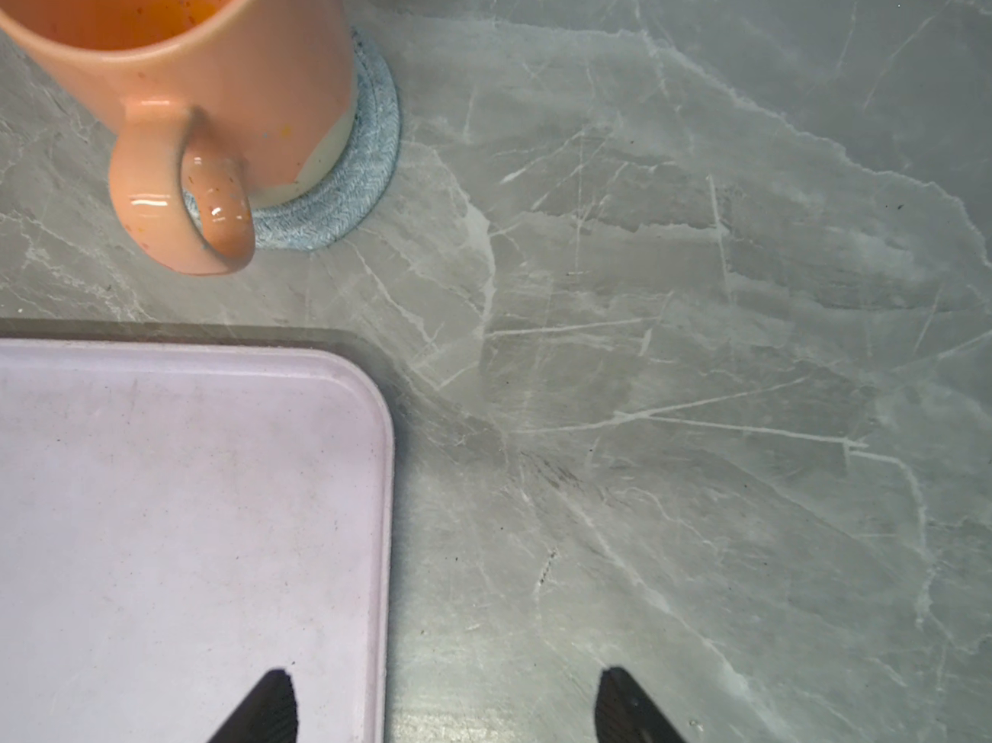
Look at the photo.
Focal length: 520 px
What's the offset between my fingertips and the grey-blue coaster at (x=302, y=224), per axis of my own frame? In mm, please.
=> left by 56, up by 53, forward by 160
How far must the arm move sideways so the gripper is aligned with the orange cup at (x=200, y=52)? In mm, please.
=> left by 57
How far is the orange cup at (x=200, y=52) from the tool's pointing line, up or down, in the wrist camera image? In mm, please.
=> up by 102
